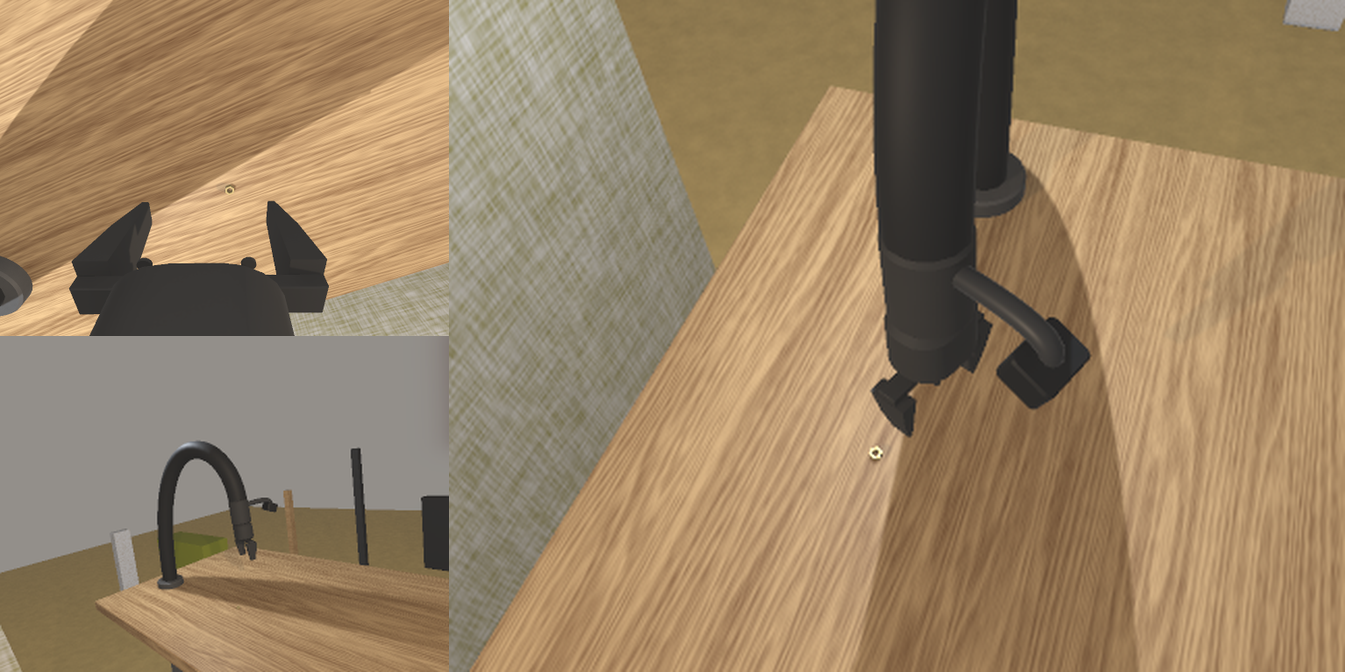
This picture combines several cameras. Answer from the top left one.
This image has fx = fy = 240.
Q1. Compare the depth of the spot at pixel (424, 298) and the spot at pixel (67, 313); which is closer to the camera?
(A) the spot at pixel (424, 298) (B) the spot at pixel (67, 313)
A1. B

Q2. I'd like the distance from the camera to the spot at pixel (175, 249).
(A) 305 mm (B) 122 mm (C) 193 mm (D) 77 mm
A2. A

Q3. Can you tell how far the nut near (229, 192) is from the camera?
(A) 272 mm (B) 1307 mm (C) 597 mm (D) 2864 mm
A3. A

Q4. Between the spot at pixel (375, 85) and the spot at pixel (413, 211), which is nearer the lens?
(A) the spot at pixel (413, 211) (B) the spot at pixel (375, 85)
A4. B

